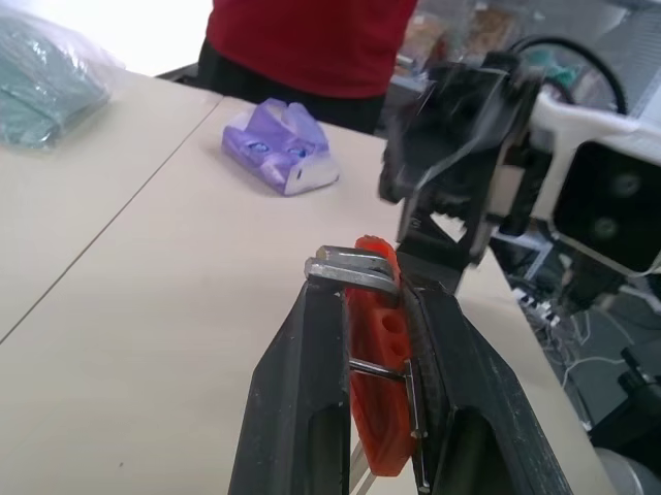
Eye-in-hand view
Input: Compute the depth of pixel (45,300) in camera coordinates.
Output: Around 26.1 cm.
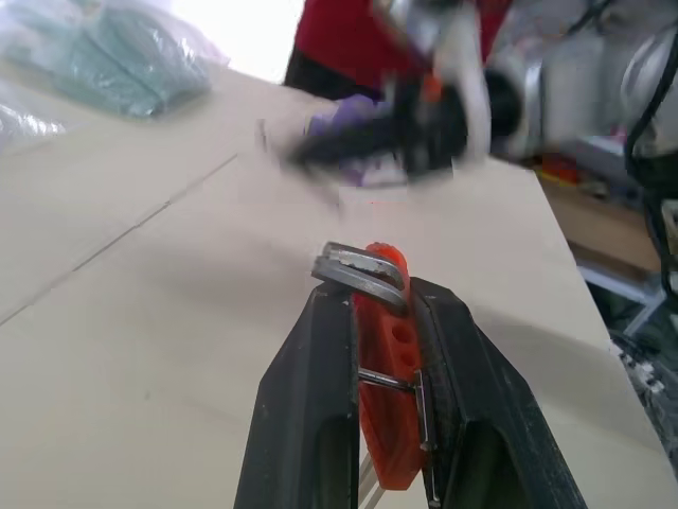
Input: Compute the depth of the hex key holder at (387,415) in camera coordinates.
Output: Around 7.6 cm.
